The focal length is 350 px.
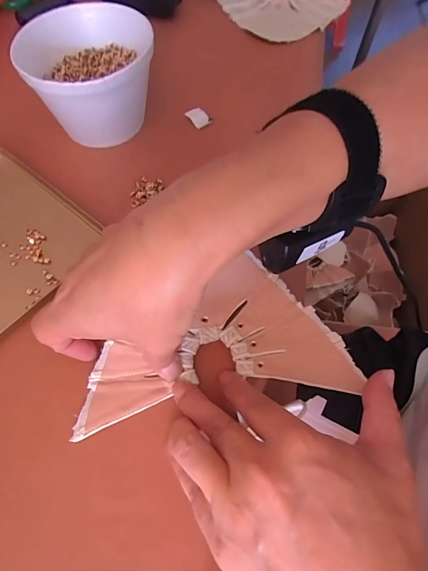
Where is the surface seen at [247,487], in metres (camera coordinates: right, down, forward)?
(0.016, 0.099, 0.165)

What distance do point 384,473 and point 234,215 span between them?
0.518 ft

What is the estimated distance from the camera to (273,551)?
155mm

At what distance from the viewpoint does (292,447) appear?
0.172 meters

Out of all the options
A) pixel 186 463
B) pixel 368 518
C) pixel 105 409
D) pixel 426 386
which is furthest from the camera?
pixel 426 386

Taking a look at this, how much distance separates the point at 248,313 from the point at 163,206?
0.415ft

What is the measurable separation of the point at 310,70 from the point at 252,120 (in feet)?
0.326

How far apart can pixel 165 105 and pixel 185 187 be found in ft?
1.466

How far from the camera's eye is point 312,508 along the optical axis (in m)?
0.158

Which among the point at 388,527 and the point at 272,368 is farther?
the point at 272,368

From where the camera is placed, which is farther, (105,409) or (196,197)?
(105,409)

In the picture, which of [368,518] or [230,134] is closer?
[368,518]

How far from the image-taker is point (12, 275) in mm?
301

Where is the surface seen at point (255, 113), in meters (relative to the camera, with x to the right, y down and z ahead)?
(0.062, -0.263, 0.563)

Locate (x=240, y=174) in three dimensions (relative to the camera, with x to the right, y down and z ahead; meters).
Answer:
(0.013, -0.054, 0.177)

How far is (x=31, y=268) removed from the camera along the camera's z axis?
30.5cm

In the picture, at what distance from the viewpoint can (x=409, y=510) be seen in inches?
6.92

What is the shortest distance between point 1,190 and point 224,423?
32.1 centimetres

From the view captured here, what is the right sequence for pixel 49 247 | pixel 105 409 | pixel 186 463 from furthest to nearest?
pixel 49 247 > pixel 105 409 > pixel 186 463

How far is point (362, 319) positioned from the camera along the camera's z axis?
0.930 meters

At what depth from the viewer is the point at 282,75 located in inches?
20.28

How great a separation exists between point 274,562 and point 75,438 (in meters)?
0.149

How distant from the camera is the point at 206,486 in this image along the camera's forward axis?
0.176 m
